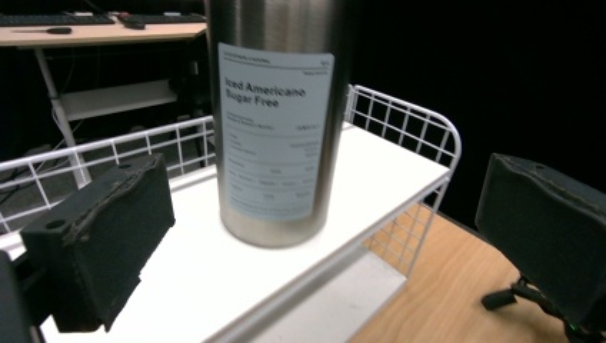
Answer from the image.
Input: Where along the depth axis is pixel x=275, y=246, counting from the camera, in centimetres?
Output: around 21.9 cm
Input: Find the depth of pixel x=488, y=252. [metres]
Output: around 0.529 m
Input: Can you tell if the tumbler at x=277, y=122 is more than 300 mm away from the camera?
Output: no
